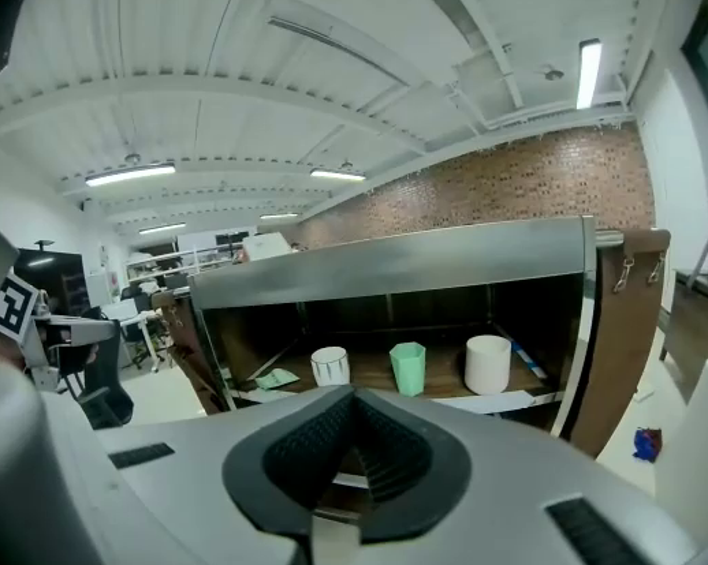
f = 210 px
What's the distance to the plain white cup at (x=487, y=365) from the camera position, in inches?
Close to 12.4 inches.

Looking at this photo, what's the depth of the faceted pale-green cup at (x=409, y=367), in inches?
I'd estimate 14.1 inches.

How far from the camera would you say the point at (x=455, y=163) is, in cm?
Estimated at 293.4 centimetres.

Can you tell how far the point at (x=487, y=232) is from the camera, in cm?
23.7 centimetres.

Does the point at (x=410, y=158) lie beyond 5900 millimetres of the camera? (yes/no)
no

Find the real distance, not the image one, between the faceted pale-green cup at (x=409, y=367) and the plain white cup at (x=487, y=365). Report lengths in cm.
I'd say 14.2 centimetres.

